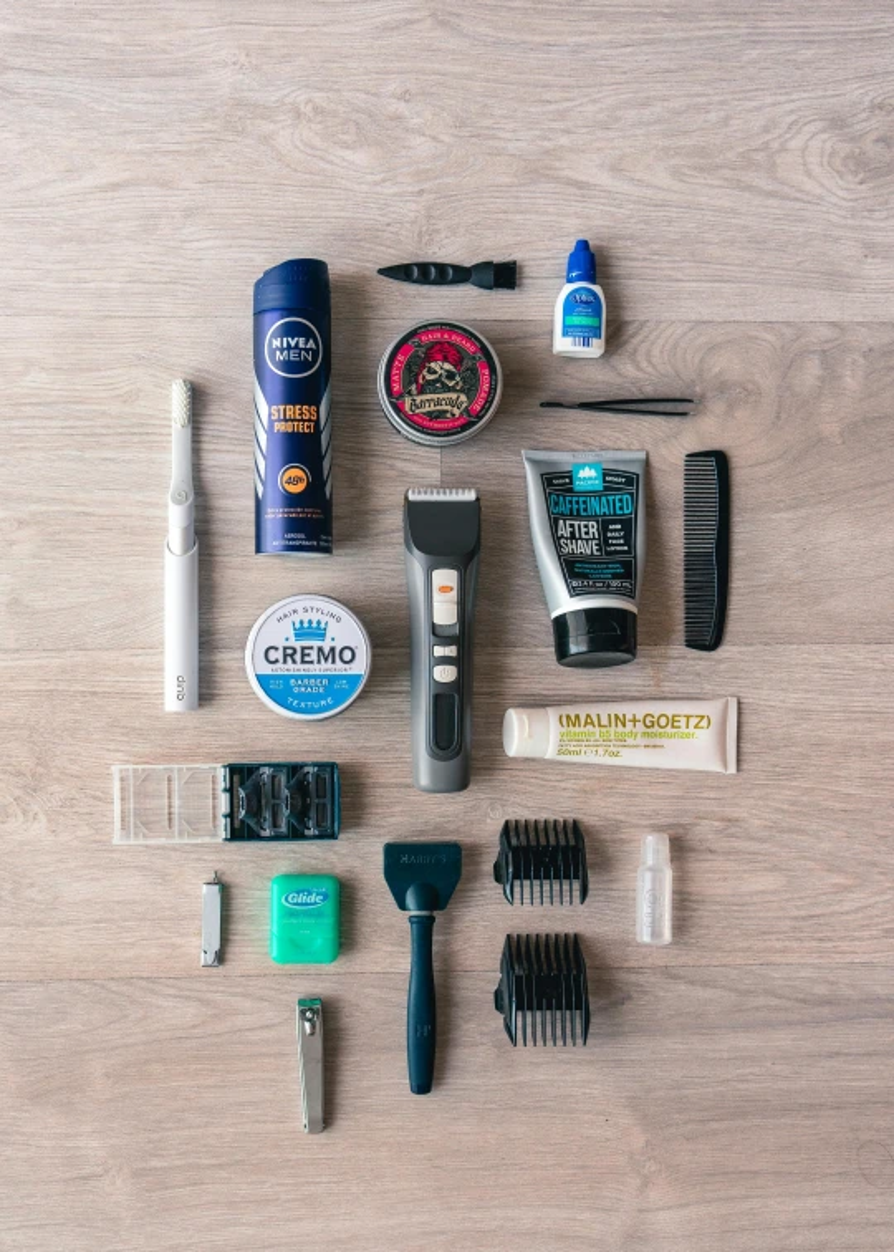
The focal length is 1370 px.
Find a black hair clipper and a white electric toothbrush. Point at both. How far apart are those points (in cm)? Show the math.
Black hair clipper: pixel (441, 630), depth ~ 74.3 cm
White electric toothbrush: pixel (181, 563), depth ~ 76.1 cm
Offset across the image ~ 14.9 cm
Depth offset = 76.1 - 74.3 = 1.8 cm
Total distance = sqrt(offset across the image**2 + depth offset**2) = sqrt(14.9**2 + 1.8**2) = 15.0 cm
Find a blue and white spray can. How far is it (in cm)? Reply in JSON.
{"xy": [292, 409], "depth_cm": 74.8}
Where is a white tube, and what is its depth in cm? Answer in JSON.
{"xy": [629, 734], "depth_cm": 77.7}
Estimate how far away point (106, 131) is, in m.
0.778
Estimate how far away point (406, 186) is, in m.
0.786
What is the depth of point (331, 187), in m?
0.784
